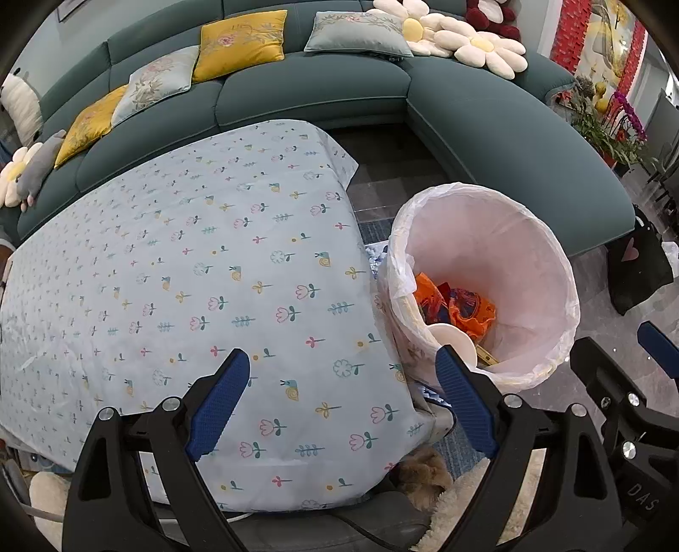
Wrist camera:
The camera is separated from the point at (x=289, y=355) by 224 millimeters.
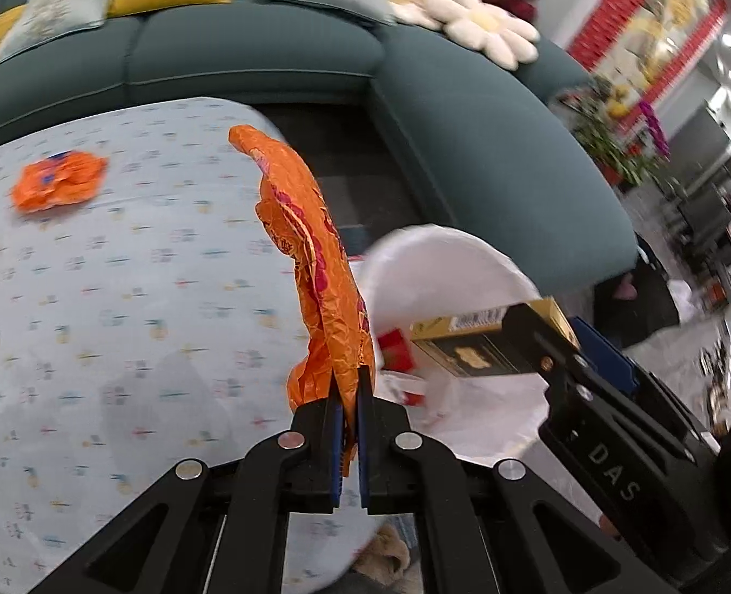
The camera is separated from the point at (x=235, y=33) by 582 millimeters.
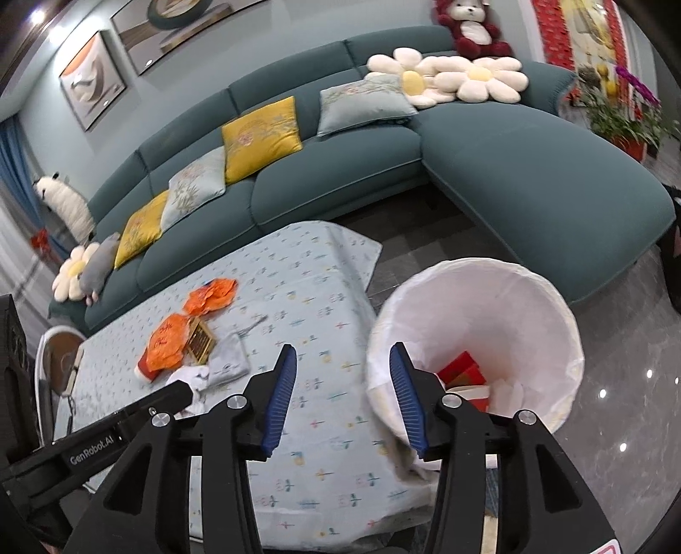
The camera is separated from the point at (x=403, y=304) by 312 millimeters.
